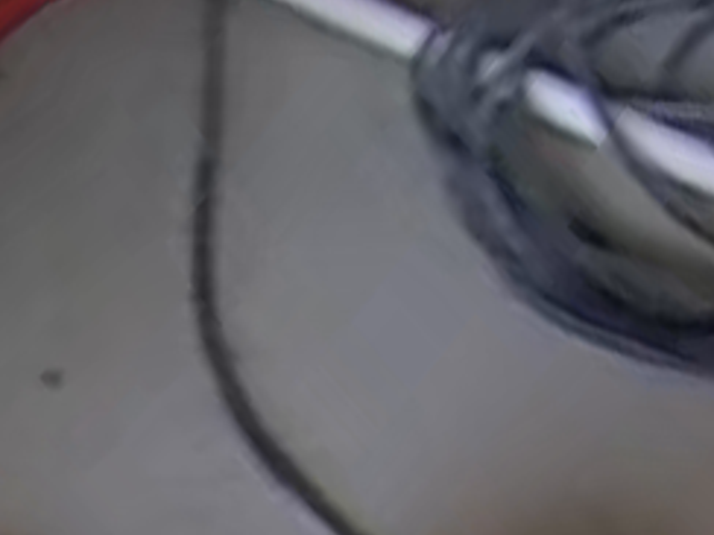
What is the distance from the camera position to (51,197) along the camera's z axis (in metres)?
0.989

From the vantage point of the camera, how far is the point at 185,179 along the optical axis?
41.32 inches

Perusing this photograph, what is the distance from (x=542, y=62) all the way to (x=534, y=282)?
0.538ft

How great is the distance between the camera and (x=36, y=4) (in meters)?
1.154

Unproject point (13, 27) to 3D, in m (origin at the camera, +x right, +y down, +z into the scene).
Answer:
(-0.195, -0.137, 1.139)

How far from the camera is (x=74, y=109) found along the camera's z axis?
1.090 m

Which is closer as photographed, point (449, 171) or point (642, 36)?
point (449, 171)

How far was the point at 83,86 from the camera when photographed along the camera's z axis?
1099mm

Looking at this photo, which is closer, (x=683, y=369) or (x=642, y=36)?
(x=683, y=369)

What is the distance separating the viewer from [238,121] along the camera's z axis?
1.064m

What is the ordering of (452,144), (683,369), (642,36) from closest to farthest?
(683,369) < (452,144) < (642,36)

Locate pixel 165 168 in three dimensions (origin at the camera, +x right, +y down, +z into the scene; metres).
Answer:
(-0.101, -0.053, 1.050)

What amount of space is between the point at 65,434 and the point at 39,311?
71 millimetres

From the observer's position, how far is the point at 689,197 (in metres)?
0.993

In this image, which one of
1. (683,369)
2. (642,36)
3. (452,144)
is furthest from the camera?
(642,36)

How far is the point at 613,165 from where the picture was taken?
0.998m

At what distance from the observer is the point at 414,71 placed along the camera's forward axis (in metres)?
1.047

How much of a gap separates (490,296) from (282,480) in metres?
0.162

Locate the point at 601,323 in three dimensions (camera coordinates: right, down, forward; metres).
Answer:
(0.117, 0.027, 0.924)

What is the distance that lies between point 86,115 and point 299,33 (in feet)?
0.417

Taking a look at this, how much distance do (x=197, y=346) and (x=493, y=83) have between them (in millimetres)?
239

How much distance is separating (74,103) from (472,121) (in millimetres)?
226
